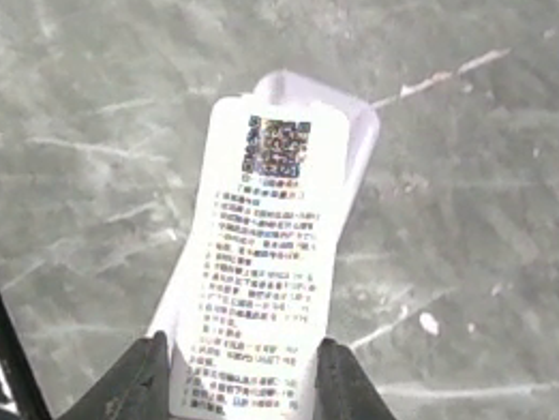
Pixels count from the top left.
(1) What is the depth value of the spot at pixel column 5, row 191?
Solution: 336 mm
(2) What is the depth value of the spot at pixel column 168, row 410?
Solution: 142 mm
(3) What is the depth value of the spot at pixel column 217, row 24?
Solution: 367 mm
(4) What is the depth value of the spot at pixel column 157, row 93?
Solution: 355 mm
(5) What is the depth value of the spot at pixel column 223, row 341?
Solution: 146 mm
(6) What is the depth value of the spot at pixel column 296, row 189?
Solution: 154 mm
